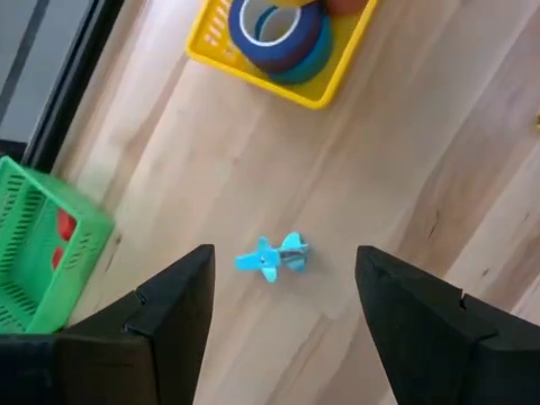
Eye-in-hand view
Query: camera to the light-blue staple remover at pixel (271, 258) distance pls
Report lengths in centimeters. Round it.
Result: 25cm.
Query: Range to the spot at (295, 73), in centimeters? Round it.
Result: 26cm.
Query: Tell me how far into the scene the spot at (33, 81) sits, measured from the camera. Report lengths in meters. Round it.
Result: 1.55m.
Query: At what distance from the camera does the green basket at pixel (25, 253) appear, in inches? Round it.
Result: 15in.
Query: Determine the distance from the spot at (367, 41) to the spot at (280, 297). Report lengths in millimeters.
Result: 207mm.
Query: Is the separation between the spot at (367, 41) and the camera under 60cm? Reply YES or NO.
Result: YES.
